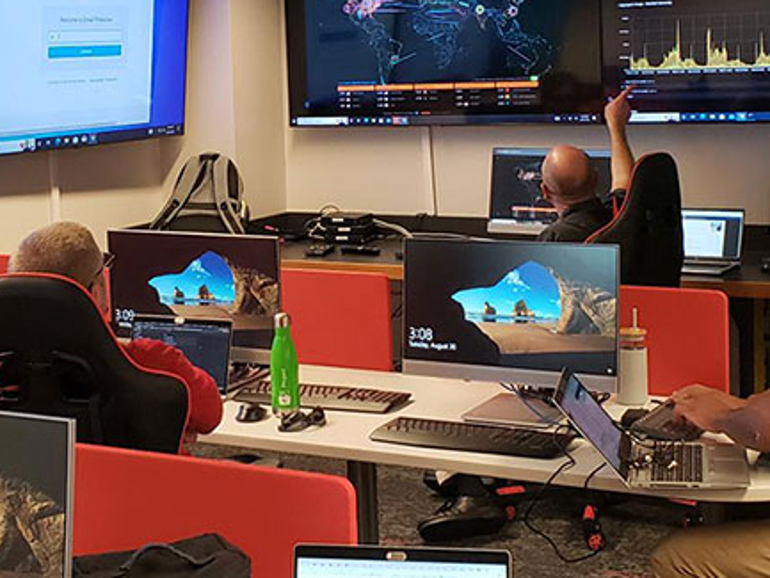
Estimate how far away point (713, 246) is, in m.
5.738
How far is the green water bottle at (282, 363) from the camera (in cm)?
385.2
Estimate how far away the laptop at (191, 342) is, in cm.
403.9
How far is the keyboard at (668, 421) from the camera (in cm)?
343.6
